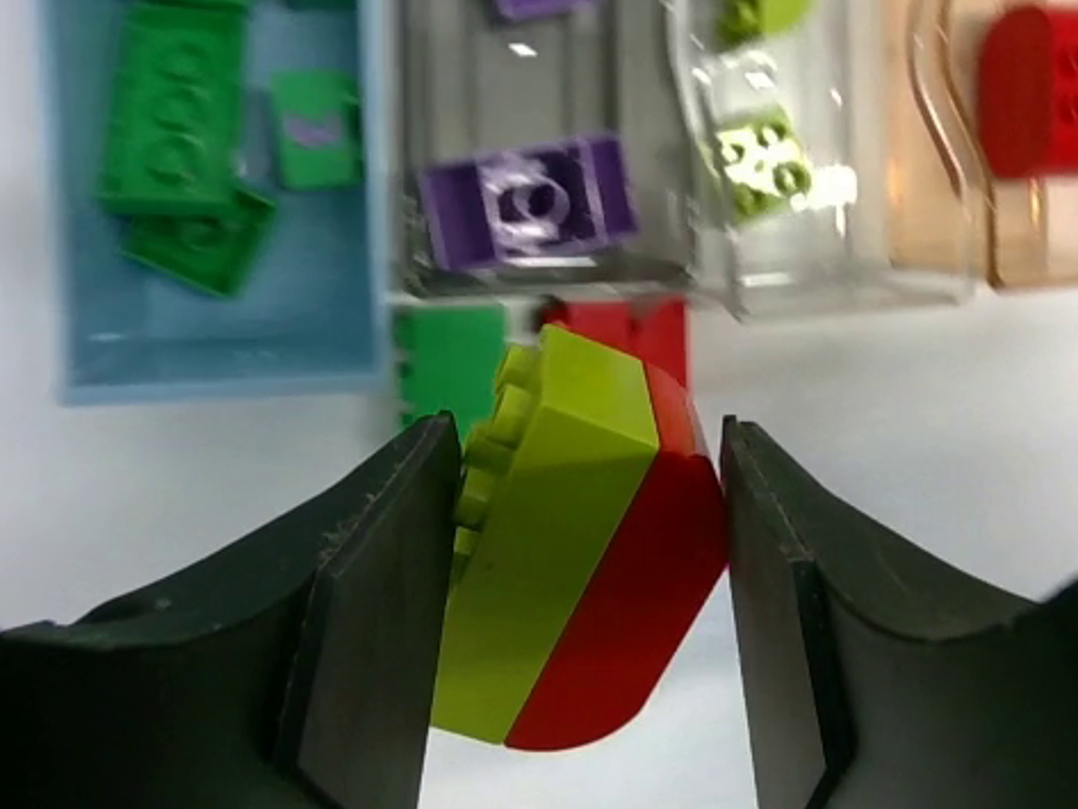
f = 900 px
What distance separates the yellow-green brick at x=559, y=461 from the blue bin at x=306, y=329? 6.8 inches.
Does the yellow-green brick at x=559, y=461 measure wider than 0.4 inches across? Yes.
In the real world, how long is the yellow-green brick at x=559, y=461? 2.7 inches.
